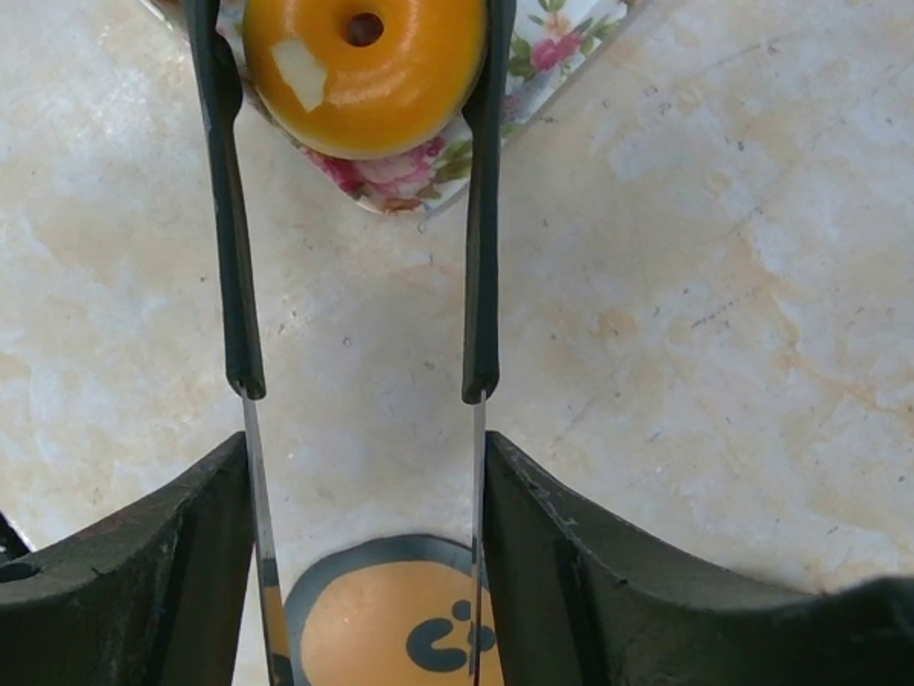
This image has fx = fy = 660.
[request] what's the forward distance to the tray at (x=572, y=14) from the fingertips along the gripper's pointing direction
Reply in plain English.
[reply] Something like 13.9 centimetres.
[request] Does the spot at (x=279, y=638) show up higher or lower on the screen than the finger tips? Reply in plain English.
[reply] In the photo, the spot at (x=279, y=638) appears lower than the finger tips.
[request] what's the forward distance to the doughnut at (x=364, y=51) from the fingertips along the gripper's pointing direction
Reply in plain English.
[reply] Something like 10.0 centimetres.
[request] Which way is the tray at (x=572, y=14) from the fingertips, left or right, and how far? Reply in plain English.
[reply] For the tray at (x=572, y=14): 6.4 centimetres to the right.
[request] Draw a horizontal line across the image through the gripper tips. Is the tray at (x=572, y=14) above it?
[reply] Yes.
